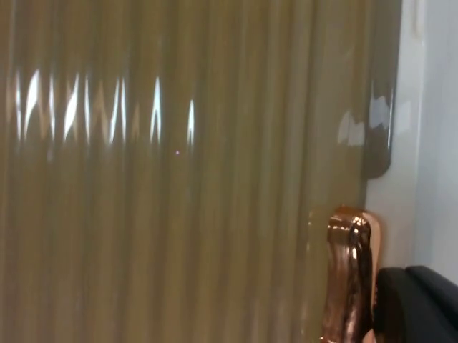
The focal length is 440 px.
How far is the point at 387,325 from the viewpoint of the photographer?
0.109m

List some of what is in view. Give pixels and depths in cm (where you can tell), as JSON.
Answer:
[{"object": "copper-coloured handle", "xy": [350, 274], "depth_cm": 12.7}, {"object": "ribbed lid", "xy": [180, 179]}]

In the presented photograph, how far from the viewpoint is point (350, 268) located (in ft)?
0.419
